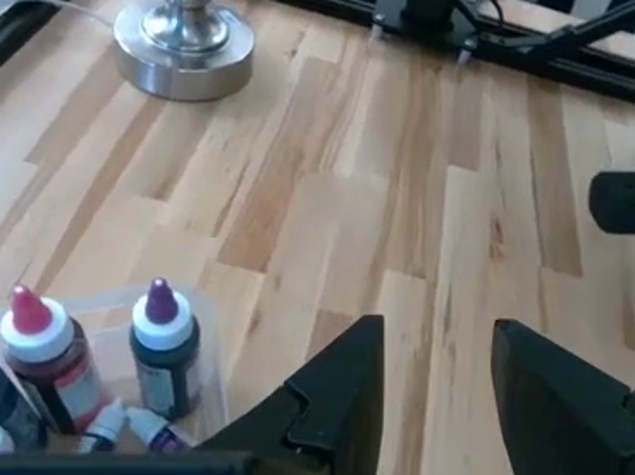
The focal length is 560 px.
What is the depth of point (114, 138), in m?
0.473
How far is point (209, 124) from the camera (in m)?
0.511
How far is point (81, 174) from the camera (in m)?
0.442
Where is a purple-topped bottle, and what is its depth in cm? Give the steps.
Position in the image: (162, 320)
Endpoints: (133, 350), (198, 348)
Size in the image = √((198 − 133)² + (350 − 348)²) = 65 px
Physical size ≈ 3.2 cm
Distance = focal length × physical size ÷ size in the image = 560 × 3.2 ÷ 65 = 27.6 cm
